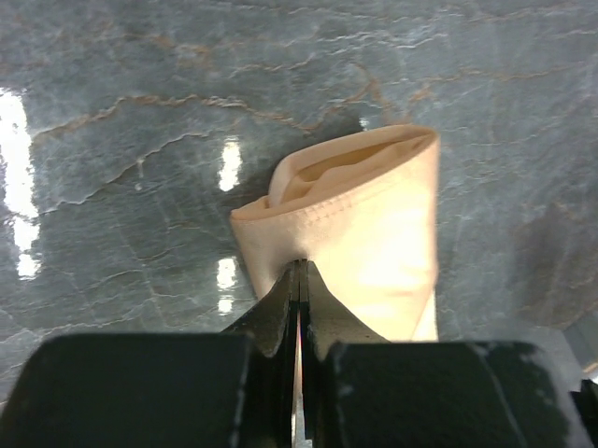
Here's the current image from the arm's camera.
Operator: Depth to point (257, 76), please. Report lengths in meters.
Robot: 0.138 meters
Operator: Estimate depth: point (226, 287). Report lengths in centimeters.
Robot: 16.2 centimeters
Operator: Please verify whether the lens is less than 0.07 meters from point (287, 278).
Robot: no
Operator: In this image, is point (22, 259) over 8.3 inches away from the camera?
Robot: no
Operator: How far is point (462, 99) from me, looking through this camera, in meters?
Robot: 0.187 meters
